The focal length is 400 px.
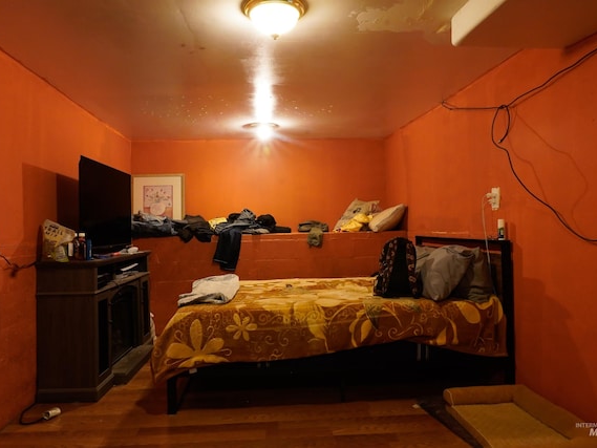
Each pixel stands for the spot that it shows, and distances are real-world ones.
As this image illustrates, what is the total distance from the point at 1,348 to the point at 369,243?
3294 millimetres

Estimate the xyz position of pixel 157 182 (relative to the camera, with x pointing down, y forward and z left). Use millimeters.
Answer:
(-510, 4791, 1709)

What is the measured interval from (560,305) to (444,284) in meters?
0.62

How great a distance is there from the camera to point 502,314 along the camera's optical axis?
2.58 metres

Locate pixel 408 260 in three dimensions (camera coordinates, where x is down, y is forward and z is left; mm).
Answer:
(244, 2656, -732)

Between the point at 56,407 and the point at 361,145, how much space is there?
13.3 feet

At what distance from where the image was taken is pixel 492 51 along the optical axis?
252cm

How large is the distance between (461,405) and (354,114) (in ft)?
8.68

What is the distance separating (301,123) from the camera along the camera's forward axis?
4.14 metres

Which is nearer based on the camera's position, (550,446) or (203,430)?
(550,446)

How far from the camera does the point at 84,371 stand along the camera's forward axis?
2.62 m

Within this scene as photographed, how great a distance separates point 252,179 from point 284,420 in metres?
3.12

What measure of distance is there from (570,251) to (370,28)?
1614 millimetres

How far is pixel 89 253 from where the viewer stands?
9.08 feet

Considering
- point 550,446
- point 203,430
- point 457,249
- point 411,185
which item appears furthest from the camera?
point 411,185

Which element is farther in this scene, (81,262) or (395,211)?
(395,211)

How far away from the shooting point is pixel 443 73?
2861 mm

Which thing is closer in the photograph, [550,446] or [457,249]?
[550,446]

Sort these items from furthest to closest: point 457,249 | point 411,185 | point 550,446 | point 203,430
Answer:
point 411,185 → point 457,249 → point 203,430 → point 550,446

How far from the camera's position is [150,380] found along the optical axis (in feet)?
9.75

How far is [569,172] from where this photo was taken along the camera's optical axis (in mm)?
2174

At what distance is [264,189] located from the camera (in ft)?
16.2

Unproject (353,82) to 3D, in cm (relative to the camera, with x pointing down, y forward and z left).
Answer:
(-107, 300, -41)
